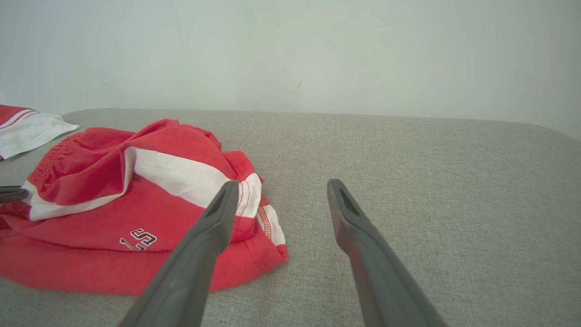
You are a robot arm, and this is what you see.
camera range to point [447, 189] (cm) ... 23.3
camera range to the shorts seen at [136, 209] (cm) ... 20.6
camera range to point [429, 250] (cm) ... 18.6
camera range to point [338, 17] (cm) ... 42.8
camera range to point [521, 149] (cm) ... 28.2
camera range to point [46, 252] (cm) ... 18.5
